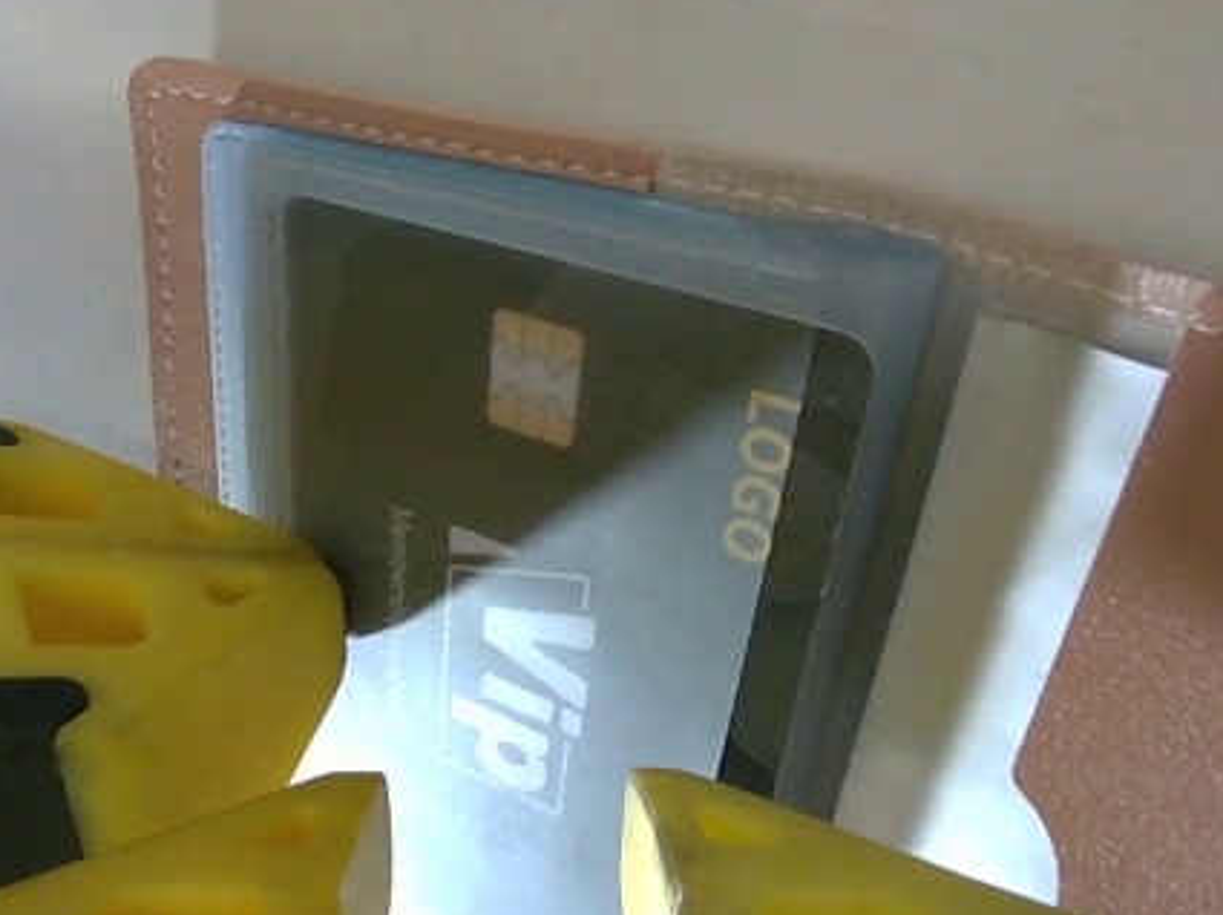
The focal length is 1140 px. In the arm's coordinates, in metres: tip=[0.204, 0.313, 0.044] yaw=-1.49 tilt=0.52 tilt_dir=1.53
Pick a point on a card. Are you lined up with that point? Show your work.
Card: at (556, 568)
Going straight down, the gripper lands at: (593, 718)
Offset right in the image ≈ -0.004 m
Offset up in the image ≈ 0.015 m
Image right, in the arm's axes = (cos(yaw), sin(yaw)) = (cos(-1.49), sin(-1.49)) = (0.081, -0.997)
Image up, in the arm's axes = (-sin(yaw), cos(yaw)) = (0.997, 0.081)
Move = offset right × image right + offset up × image up = -0.004 × (0.081, -0.997) + 0.015 × (0.997, 0.081) = (0.015, 0.005) m
New position = tip + move = (0.204, 0.313) + (0.015, 0.005) = (0.219, 0.318) m
Length of the move = √(0.015² + 0.005²) = 0.016 m
Lined up (within 0.02 m)? 0.016 < 0.02, so yes
